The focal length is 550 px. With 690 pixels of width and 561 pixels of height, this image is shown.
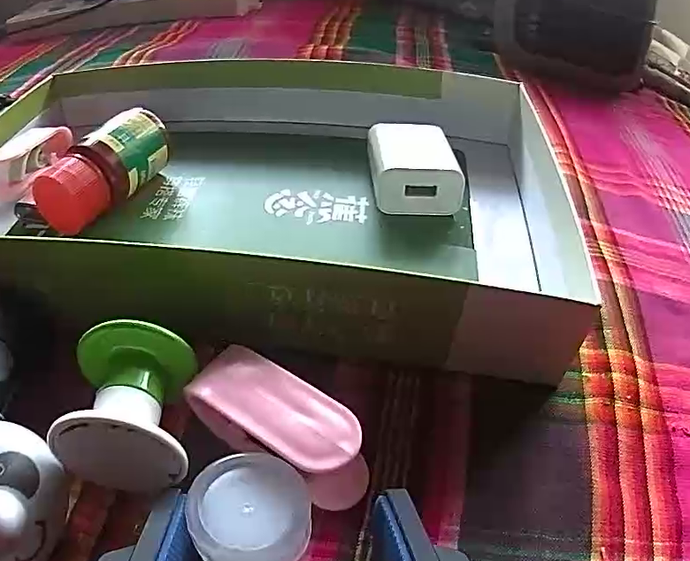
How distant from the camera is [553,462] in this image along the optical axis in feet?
0.445

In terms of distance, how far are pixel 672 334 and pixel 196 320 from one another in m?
0.166

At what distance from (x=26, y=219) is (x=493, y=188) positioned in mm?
199

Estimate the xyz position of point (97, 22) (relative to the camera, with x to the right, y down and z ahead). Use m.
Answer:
(-0.227, -0.261, 0.449)

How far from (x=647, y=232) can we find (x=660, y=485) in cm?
13.1

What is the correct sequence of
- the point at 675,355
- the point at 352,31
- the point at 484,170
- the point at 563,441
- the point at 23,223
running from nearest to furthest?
the point at 563,441, the point at 675,355, the point at 23,223, the point at 484,170, the point at 352,31

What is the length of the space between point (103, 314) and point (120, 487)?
58mm

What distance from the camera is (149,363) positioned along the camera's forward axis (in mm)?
126

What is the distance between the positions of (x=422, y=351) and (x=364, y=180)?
9.8 centimetres

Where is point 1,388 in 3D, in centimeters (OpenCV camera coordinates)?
(-9.4, 2.7, 12.7)

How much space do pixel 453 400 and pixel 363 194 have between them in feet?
0.328

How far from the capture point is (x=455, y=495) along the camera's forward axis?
12.8 centimetres

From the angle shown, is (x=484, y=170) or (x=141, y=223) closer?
(x=141, y=223)

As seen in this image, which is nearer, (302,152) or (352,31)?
(302,152)

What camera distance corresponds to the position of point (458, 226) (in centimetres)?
20.7

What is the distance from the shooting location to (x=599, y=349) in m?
0.166

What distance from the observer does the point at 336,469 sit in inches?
4.32

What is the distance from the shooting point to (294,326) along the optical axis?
5.92 inches

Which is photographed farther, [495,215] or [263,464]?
[495,215]

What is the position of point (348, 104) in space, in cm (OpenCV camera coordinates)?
(0.3, -8.4, 25.2)

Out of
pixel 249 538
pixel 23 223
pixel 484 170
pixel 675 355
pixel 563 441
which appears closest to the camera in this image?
pixel 249 538

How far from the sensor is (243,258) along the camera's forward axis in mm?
136

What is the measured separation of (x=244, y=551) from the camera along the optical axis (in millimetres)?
99
